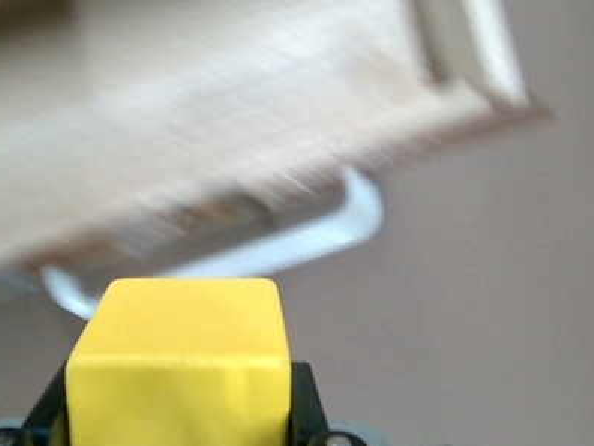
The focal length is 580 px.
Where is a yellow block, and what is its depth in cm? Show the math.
Pixel: (180, 364)
Opposite edges: (68, 409), (290, 409)
Apparent size = 290 − 68 = 222 px
True size ≈ 5.0 cm
Distance from the camera = focal length × true size / apparent size = 580 × 5.0 / 222 = 13.1 cm
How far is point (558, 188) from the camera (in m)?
0.464
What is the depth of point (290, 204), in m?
0.447
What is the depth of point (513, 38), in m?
0.460
